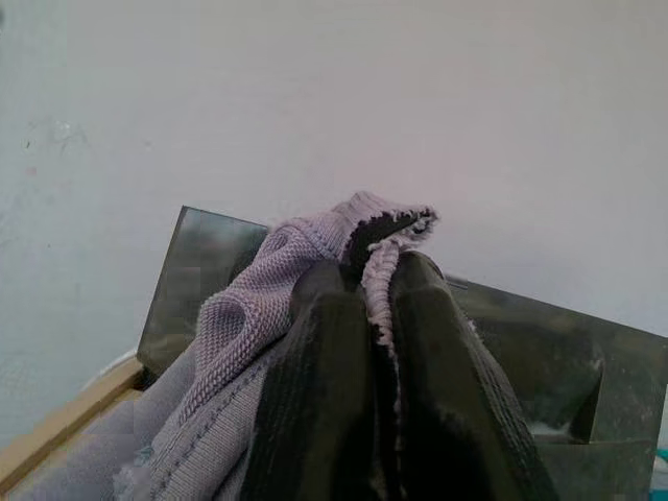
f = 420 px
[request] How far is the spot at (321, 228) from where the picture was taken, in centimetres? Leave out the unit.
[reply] 9.8
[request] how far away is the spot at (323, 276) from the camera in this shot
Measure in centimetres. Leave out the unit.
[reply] 8.7
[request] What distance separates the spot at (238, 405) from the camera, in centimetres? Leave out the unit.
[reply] 7.8
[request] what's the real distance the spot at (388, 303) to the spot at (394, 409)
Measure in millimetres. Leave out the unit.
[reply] 18
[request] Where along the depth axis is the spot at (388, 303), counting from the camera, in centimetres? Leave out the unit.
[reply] 7.3
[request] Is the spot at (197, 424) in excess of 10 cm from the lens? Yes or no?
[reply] No.
